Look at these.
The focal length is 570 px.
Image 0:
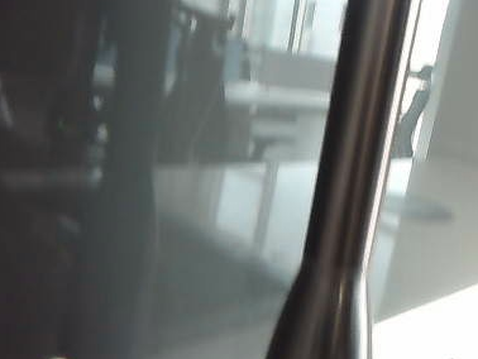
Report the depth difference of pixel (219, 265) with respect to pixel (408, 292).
About -13.0 cm
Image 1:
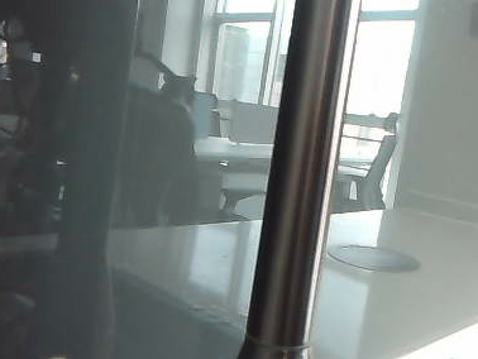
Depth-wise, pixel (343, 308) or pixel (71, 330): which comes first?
Pixel (71, 330)
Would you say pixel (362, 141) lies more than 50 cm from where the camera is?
No
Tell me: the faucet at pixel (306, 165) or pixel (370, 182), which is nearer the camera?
The faucet at pixel (306, 165)
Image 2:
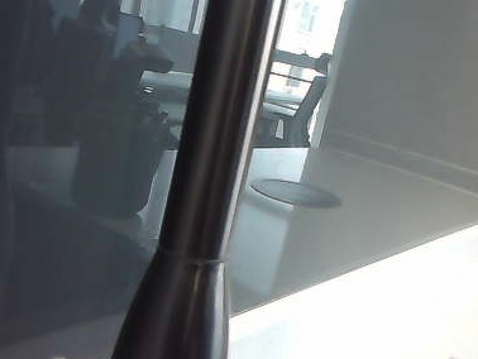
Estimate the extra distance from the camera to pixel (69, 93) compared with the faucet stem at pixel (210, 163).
About 5.2 cm
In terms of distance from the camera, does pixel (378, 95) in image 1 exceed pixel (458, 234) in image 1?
No
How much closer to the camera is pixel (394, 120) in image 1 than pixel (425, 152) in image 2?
16.7 cm
